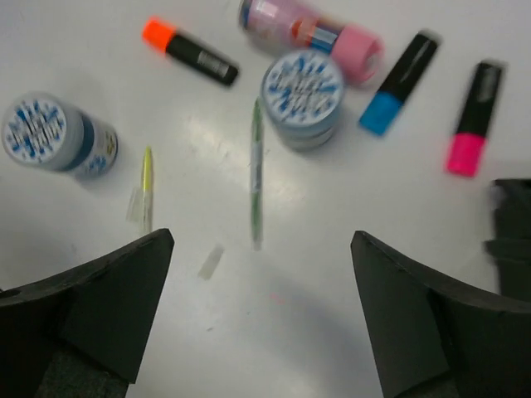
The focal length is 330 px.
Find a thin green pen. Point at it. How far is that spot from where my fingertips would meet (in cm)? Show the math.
Where the fingertips would meet: at (259, 238), depth ≈ 14.9 cm
Thin green pen: at (255, 170), depth ≈ 31.5 cm
Ahead = object depth − fingertip depth = 31.5 − 14.9 = 16.6 cm
Right of the fingertips ≈ -1.0 cm
Down from the fingertips ≈ -4.4 cm
Total distance = √(ahead² + right² + down²) = √(16.6² + (-1.0)² + (-4.4)²) = 17.2 cm
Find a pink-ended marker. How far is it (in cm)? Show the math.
Position in the image: (473, 118)
Opposite edges: (459, 175), (490, 61)
Apparent span = √((490 − 459)² + (175 − 61)²) = 118 px
Real span ≈ 10.6 cm
Depth = focal length × real span ÷ apparent span = 330 × 10.6 ÷ 118 = 29.6 cm
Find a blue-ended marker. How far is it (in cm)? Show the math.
Position in the image: (398, 83)
Opposite edges: (369, 130), (431, 35)
Apparent span = √((431 − 369)² + (130 − 35)²) = 113 px
Real span ≈ 10.5 cm
Depth = focal length × real span ÷ apparent span = 330 × 10.5 ÷ 113 = 30.7 cm
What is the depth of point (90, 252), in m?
0.33
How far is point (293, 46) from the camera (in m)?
0.29
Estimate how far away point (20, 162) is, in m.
0.27
